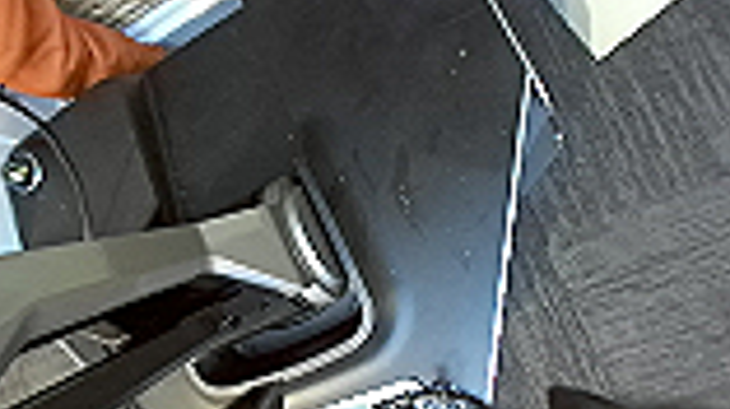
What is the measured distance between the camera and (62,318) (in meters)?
0.161

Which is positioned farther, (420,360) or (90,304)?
(420,360)

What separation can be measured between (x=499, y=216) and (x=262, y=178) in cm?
26.5

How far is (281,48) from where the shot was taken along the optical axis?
45.0 cm

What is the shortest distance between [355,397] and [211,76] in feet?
1.380

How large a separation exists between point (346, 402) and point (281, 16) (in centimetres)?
42.0

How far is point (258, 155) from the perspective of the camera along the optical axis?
47.8cm

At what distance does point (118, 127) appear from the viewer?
1.651ft

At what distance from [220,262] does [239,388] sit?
21.2 cm

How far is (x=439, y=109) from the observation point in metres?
0.401

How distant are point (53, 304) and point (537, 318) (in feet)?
2.361

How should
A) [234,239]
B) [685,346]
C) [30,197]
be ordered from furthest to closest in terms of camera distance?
[685,346], [30,197], [234,239]

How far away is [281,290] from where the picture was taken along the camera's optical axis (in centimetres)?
30.8

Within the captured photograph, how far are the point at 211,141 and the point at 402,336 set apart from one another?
12.83 inches

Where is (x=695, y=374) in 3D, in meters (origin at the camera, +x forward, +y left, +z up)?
(0.672, -0.538, -0.277)

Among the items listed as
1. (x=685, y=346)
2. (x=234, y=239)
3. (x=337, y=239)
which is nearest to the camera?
(x=234, y=239)

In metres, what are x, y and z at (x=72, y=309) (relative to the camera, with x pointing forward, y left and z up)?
(0.165, 0.123, -0.044)

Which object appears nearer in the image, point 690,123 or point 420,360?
point 420,360

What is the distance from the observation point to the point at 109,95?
0.511m

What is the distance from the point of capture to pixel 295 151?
465 millimetres

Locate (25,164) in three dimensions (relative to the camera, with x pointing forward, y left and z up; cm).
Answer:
(51.9, 44.8, 5.2)

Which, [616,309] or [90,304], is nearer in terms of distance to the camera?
[90,304]

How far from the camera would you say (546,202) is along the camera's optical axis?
2.286 feet
